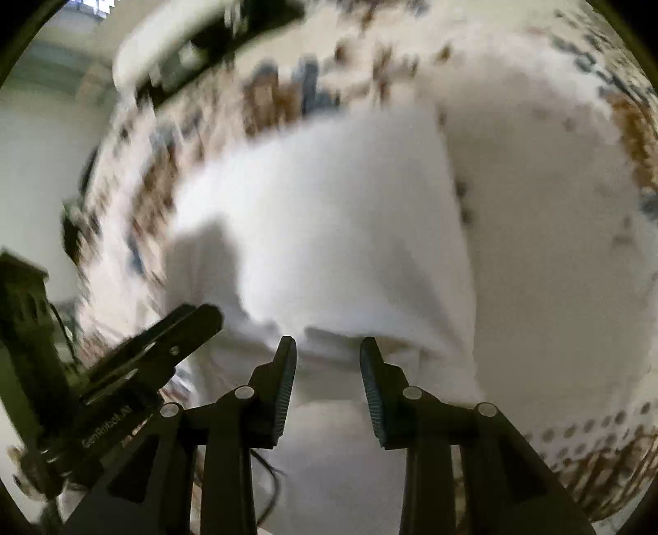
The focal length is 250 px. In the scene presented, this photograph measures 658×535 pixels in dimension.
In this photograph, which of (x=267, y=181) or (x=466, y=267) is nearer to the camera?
(x=466, y=267)

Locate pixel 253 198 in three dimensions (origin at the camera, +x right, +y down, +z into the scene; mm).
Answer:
(-53, -59, 172)

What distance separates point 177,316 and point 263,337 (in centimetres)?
6.0

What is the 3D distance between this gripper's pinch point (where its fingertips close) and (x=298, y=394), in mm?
43

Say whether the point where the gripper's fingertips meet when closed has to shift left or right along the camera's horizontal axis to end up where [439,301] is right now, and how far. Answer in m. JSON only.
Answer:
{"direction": "right", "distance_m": 0.055}

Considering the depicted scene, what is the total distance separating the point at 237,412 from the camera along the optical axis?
0.068 m

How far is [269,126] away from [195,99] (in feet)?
0.707

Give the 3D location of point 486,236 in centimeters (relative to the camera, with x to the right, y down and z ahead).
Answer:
(8.1, -2.1, 10.8)

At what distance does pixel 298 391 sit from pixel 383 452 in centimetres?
6.5

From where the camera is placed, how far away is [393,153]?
132 mm

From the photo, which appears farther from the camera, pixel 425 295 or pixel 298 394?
pixel 298 394

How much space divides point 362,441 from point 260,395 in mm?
83

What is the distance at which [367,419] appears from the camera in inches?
4.95

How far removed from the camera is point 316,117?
16.2cm

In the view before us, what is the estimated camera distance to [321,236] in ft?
0.473

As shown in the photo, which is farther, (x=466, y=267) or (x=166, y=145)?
(x=166, y=145)

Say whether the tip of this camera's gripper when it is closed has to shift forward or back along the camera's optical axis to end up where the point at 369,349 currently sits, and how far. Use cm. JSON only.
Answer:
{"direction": "back", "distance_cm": 2.2}

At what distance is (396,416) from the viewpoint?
70 millimetres

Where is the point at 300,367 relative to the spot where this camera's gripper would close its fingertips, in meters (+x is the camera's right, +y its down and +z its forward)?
(-0.016, 0.017, 0.016)

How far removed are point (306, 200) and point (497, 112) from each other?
14.2 centimetres

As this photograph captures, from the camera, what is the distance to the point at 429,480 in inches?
1.65

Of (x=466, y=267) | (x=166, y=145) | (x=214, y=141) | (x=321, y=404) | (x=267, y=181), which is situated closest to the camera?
(x=466, y=267)

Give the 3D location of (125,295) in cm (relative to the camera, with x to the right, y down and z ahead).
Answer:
(-30.2, 2.5, 29.1)

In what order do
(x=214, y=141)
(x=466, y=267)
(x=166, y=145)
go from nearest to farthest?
(x=466, y=267) → (x=214, y=141) → (x=166, y=145)

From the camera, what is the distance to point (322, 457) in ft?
0.441

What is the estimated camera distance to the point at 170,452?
48 millimetres

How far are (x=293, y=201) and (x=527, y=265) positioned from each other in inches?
5.61
